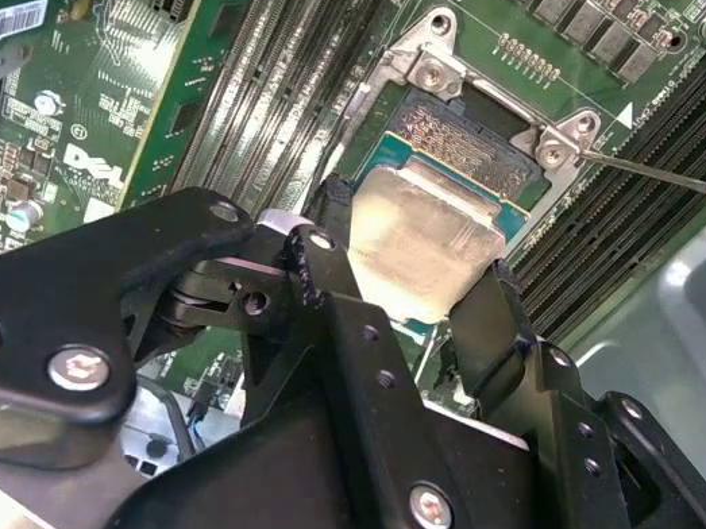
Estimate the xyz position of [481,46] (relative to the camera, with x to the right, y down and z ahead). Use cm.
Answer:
(3.8, -6.4, 15.6)

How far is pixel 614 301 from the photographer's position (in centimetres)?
20.3

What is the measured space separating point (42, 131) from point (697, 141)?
0.212 metres

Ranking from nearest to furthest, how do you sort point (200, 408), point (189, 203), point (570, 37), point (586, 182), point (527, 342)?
point (189, 203)
point (527, 342)
point (570, 37)
point (586, 182)
point (200, 408)

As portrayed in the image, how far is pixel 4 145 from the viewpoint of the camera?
0.183 meters

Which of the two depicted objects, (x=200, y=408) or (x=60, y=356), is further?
(x=200, y=408)

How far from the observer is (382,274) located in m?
0.151

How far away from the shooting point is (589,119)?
0.544ft

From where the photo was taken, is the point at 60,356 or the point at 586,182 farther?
the point at 586,182

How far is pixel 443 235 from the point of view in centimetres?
14.2

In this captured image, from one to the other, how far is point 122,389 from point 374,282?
9.6 cm

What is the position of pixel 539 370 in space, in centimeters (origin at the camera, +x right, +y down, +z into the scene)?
(3.9, 2.2, 11.0)

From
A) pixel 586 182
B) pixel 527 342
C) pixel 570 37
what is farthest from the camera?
pixel 586 182

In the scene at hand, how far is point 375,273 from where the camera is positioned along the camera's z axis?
151mm

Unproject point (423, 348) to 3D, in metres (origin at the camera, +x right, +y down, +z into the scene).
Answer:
(0.029, 0.035, 0.221)

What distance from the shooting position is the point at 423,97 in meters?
0.162

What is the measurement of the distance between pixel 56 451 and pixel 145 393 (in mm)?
223

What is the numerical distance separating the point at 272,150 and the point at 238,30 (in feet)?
0.122

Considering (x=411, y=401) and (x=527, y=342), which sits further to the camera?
(x=527, y=342)

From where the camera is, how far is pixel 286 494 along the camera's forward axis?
6.2cm

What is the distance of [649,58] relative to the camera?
0.152 meters

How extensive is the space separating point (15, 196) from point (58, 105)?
3.8 cm
